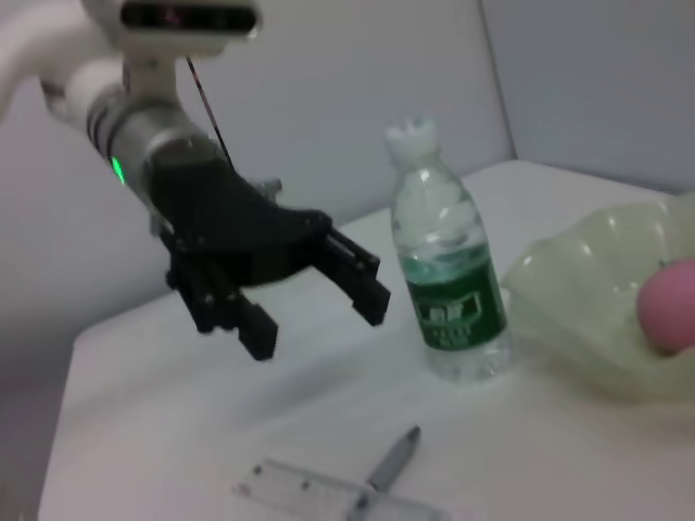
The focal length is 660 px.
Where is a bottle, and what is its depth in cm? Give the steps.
Location: (451, 287)
Edge pixels: (408, 121), (478, 380)
Span in the image = sqrt((478 - 408)^2 + (380 - 121)^2) = 268 px
Physical span: about 17.8 cm
Distance = focal length * physical span / span in the image = 660 * 17.8 / 268 = 43.8 cm
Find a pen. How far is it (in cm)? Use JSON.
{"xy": [386, 468], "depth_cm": 38.2}
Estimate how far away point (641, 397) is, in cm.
38.2
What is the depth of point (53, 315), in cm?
77.7
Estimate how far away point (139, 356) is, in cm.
65.8
